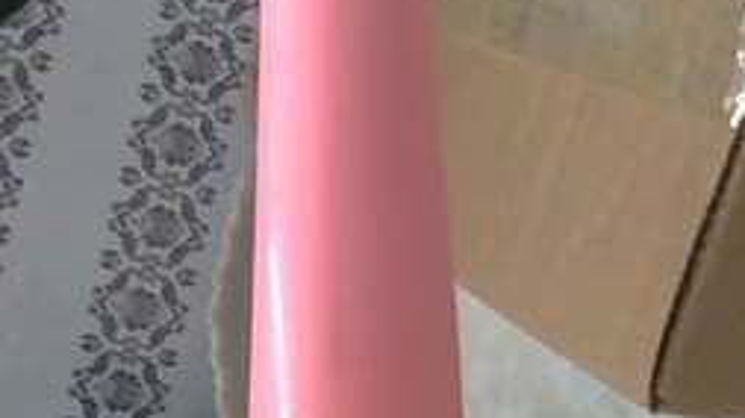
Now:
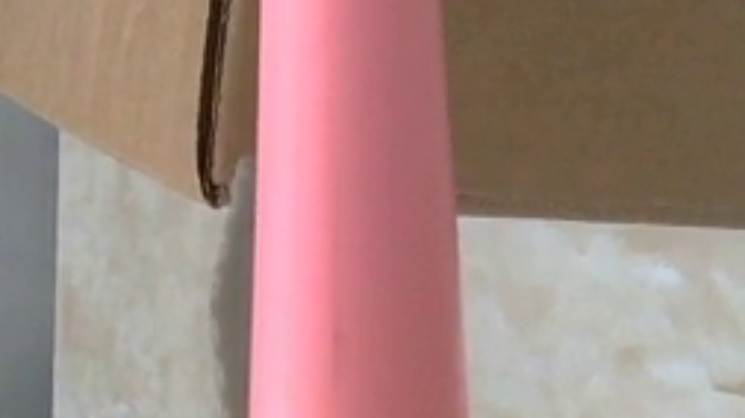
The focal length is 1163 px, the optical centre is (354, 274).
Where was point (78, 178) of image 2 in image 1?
hidden
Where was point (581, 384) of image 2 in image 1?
out of view
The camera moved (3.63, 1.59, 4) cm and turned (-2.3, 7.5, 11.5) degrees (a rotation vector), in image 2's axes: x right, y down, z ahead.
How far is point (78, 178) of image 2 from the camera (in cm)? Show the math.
Match in image 1: hidden, so can't triangulate
Depth by eye ≈ 68.7 cm
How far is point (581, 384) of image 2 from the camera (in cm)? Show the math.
Match in image 1: out of view, so can't triangulate
Depth by eye ≈ 31.5 cm
